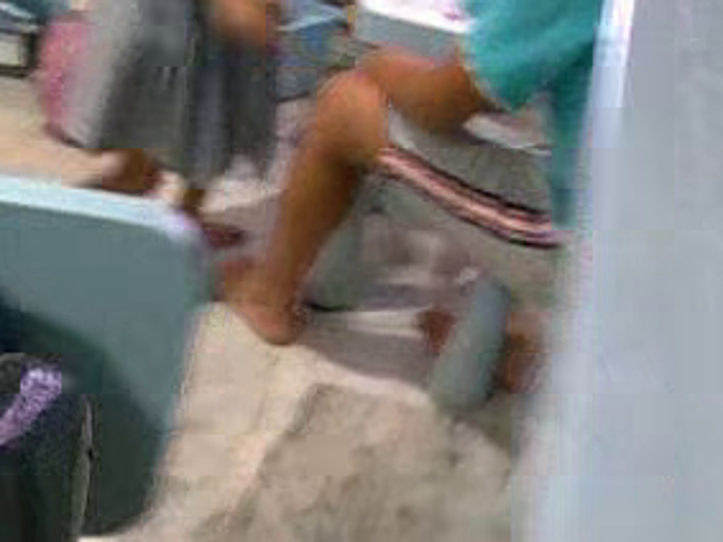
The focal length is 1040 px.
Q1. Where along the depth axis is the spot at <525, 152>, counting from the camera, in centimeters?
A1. 114.2

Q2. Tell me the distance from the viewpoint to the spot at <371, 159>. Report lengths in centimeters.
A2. 124.1

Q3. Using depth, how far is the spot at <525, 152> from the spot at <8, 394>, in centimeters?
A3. 108.4

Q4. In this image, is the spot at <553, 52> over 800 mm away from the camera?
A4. Yes

